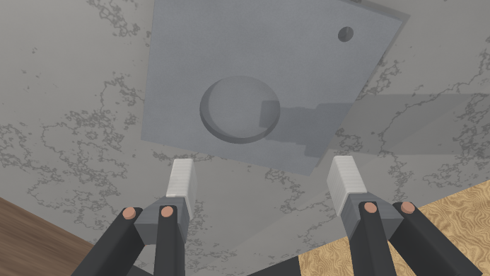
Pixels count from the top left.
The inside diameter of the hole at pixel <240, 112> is 0.052 m.
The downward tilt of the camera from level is 52 deg.
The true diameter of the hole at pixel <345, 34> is 0.008 m.
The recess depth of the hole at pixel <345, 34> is 0.008 m.
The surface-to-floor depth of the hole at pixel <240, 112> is 0.006 m.
